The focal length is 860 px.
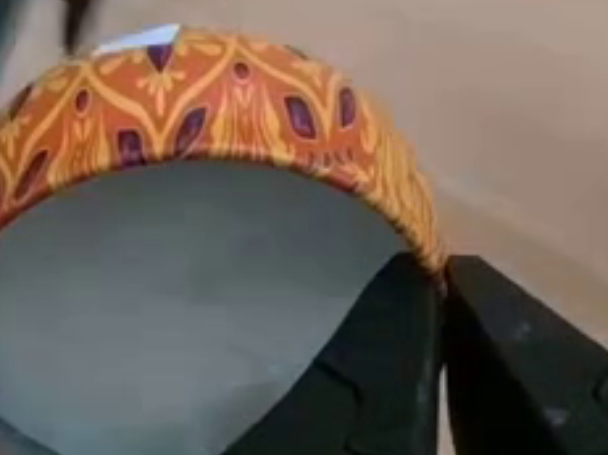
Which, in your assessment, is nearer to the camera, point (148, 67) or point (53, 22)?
point (148, 67)

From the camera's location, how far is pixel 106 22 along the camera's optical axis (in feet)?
0.731

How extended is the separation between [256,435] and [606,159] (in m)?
0.131

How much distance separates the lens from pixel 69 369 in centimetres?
11.7

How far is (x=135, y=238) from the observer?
0.109 meters

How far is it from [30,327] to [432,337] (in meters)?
0.057

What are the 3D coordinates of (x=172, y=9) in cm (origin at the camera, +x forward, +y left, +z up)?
(21.5, 3.3, 5.6)

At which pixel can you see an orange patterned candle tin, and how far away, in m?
(169, 245), 0.109 m

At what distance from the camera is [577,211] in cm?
17.6

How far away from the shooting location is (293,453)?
2.42 inches

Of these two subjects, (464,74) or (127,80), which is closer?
(127,80)

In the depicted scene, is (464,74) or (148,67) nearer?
(148,67)

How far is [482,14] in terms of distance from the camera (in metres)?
0.184

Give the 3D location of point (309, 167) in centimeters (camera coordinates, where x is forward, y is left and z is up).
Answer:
(9.1, -0.1, 0.7)

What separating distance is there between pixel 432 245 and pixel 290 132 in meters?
0.023

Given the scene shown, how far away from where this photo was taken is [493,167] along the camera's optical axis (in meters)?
0.183

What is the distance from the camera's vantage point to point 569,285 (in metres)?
0.177
